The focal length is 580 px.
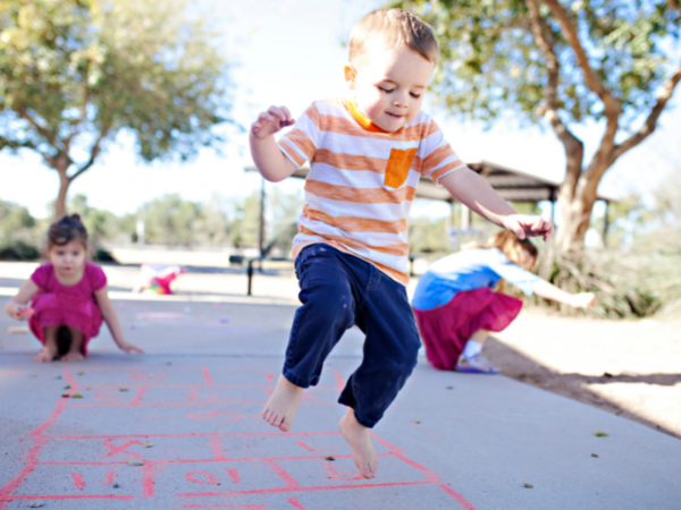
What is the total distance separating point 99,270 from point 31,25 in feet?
40.9

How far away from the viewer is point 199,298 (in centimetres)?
882

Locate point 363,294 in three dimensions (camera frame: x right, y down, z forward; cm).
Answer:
(8, 13, 195)

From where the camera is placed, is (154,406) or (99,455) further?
(154,406)

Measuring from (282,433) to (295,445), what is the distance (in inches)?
7.1

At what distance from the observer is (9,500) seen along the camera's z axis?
1650 millimetres

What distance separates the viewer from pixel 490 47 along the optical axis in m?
10.1

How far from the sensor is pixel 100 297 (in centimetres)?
389

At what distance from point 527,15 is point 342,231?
368 inches

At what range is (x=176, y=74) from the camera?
1625cm

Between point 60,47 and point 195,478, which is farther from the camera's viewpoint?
point 60,47

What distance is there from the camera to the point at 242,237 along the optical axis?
70875 mm

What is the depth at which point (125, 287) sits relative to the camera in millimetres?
11000

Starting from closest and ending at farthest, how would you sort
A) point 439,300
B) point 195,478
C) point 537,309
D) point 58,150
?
point 195,478
point 439,300
point 537,309
point 58,150

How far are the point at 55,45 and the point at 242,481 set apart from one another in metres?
15.4

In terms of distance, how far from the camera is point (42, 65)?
45.7 feet

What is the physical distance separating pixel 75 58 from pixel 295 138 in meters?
14.6

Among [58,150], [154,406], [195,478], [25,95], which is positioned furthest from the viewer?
[58,150]

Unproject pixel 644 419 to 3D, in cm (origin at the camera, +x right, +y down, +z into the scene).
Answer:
(159, 86, 304)

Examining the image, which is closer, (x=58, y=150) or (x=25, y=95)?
(x=25, y=95)

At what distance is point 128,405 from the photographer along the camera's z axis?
2.82 meters

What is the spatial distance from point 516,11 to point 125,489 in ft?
31.4

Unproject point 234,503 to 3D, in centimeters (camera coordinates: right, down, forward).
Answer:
(-32, 74, 173)
